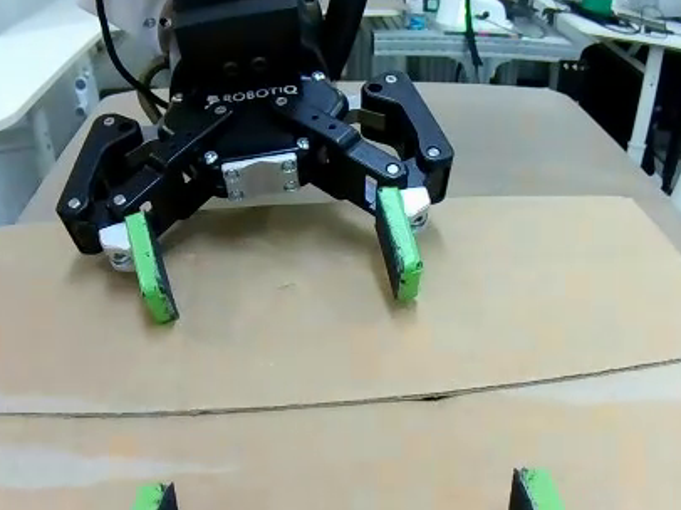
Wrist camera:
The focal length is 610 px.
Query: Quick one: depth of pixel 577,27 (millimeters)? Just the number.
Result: 1559
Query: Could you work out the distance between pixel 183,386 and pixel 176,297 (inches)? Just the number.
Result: 1.9
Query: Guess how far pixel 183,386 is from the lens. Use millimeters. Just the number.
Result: 176
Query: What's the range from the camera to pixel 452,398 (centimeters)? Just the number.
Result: 17.3
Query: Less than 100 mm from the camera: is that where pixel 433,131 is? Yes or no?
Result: No
